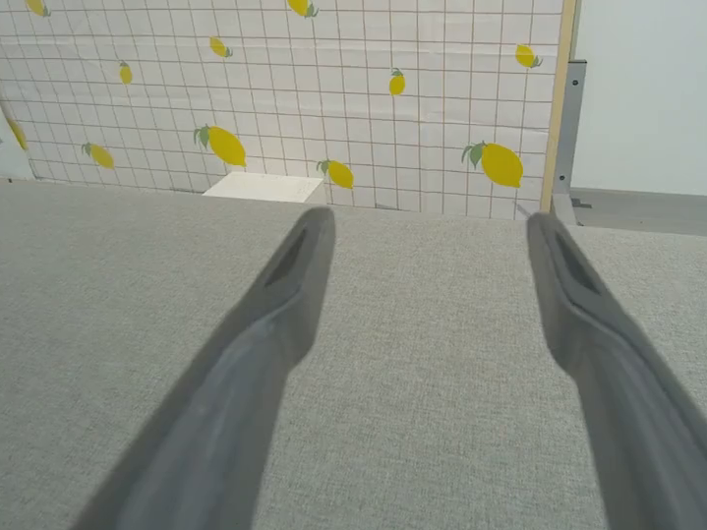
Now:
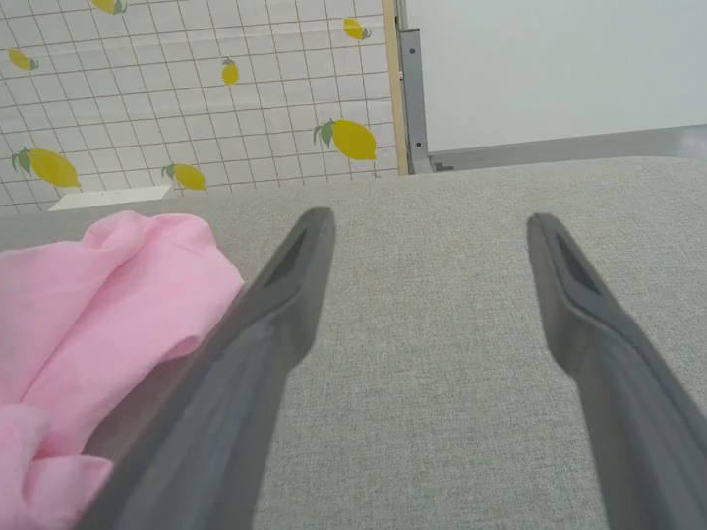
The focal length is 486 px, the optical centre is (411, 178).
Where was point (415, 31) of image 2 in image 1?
[581, 63]
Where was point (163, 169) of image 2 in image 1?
[319, 163]
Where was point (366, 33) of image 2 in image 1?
[536, 62]
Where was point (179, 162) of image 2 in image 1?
[334, 159]
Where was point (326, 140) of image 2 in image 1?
[474, 160]
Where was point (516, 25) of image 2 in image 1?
[695, 69]
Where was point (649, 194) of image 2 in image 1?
out of view
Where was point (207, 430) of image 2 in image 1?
on the gripper
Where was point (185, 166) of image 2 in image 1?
[338, 164]
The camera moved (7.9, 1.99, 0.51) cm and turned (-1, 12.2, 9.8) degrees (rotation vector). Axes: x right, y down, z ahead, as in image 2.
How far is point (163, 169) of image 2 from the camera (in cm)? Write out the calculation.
Match in image 1: (319, 163)
Lens distortion: small
Without the rotation = (319, 163) rotated by (1, -12.2, -9.8) degrees = (204, 179)
Disparity in x = 204 - 163 = 41 px
Pixels from centre = 204 - 411 = -207 px
Depth = (focal length * move right - pixels from centre * move ahead) / disparity = (486 * 7.9 - (-207) * 0.51) / 41 = (3839.4 - (-105.57)) / 41 = 3944.97 / 41 = 96.2 cm
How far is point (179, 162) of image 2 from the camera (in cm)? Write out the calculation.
Match in image 1: (334, 159)
Lens distortion: small
Without the rotation = (334, 159) rotated by (1, -12.2, -9.8) degrees = (220, 173)
Disparity in x = 220 - 179 = 41 px
Pixels from centre = 220 - 411 = -191 px
Depth = (focal length * move right - pixels from centre * move ahead) / disparity = (486 * 7.9 - (-191) * 0.51) / 41 = (3839.4 - (-97.41)) / 41 = 3936.81 / 41 = 96.0 cm
